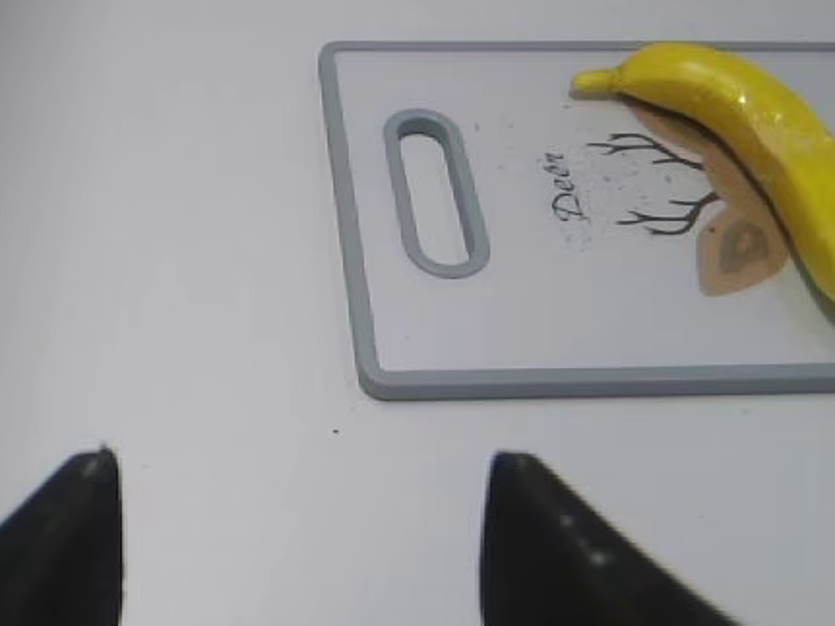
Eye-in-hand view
How far do the arm's fingertips sit from the board near (533, 384), in millimeters? No need to be exact. Reply in plain English. Straight-line range from the fingertips to the board near (533, 384): 293 millimetres.
